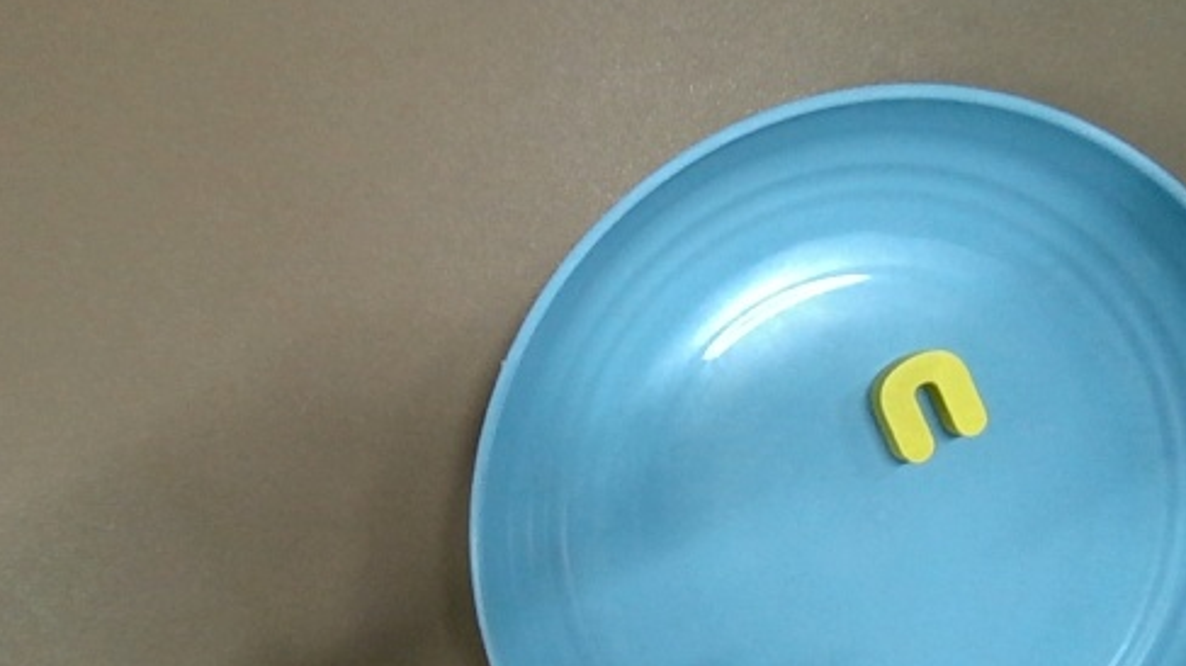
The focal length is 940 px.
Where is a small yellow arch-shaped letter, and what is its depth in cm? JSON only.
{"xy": [936, 373], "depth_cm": 22.0}
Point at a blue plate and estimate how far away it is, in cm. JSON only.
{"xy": [730, 596], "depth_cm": 22.9}
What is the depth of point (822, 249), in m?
0.222
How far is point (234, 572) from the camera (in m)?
0.222
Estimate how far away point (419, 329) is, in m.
0.220
